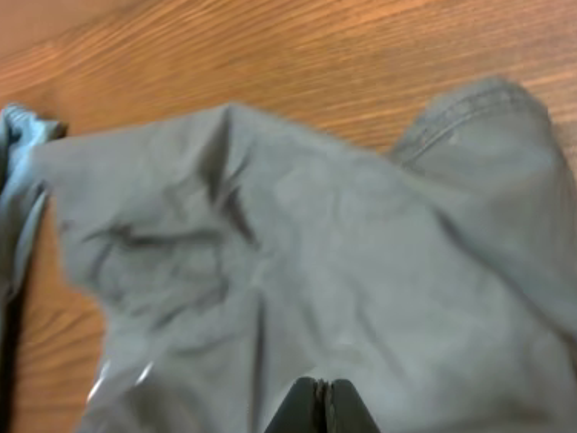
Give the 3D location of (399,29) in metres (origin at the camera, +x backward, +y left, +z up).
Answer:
(-0.276, -0.063, 0.105)

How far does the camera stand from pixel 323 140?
27.6 cm

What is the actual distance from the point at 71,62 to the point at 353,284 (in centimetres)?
35.9

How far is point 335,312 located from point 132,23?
1.011 feet

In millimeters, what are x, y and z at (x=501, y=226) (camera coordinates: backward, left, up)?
(-207, -91, -4)

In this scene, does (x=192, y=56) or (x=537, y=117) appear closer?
(x=537, y=117)

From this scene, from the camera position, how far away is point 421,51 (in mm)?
266

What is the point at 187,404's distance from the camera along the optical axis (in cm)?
29.6

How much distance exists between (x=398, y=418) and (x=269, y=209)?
0.448 feet

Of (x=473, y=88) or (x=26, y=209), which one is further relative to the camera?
(x=26, y=209)

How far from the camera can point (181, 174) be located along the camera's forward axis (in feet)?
0.960

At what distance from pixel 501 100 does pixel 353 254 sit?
4.10 inches

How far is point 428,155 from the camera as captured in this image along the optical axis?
245mm

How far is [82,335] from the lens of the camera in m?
0.374

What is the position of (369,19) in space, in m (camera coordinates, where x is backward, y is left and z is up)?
(-0.290, -0.048, 0.116)

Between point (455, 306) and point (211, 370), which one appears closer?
point (455, 306)

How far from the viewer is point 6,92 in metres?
0.527

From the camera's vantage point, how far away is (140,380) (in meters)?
0.311

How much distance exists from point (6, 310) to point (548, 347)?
16.22 inches

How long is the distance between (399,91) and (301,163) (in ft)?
0.220

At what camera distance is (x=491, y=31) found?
0.245m

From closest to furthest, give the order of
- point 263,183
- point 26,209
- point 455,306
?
point 455,306
point 263,183
point 26,209

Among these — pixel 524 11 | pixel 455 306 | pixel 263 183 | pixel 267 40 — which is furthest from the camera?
pixel 267 40
